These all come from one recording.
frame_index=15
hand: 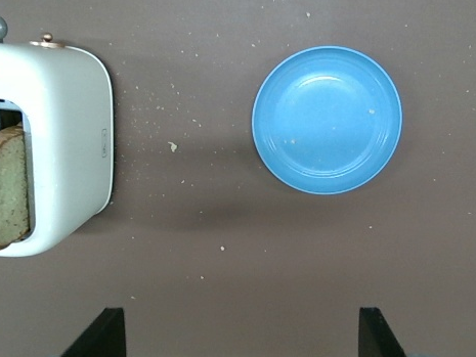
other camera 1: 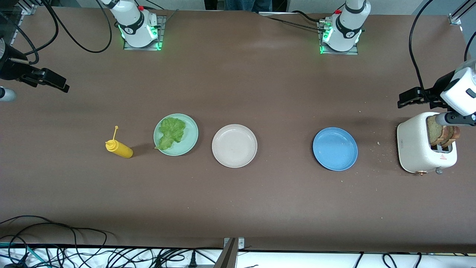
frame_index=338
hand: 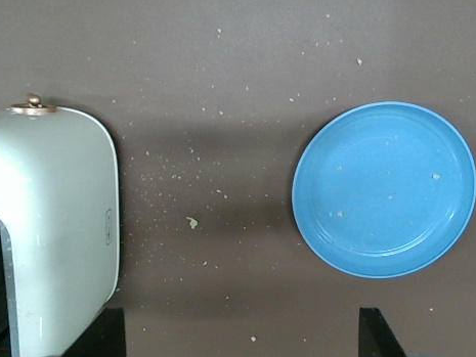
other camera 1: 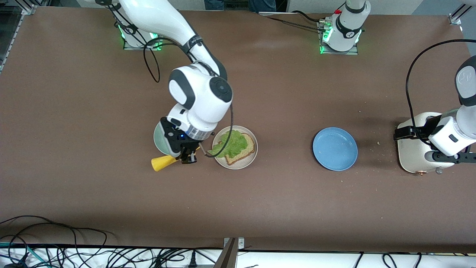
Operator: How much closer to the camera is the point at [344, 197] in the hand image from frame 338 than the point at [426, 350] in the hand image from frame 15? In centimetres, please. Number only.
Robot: 19.4
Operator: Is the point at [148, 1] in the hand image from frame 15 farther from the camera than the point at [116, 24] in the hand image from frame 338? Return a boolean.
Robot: True
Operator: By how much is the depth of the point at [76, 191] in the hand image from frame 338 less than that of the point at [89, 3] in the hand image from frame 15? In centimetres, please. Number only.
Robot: 17.2
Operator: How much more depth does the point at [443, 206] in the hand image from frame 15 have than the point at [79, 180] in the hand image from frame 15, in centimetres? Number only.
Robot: 9.5
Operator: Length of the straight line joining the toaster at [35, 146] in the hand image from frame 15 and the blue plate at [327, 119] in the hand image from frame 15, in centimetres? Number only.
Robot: 34.9
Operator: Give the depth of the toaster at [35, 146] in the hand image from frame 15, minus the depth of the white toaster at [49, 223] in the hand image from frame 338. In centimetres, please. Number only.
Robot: 9.7
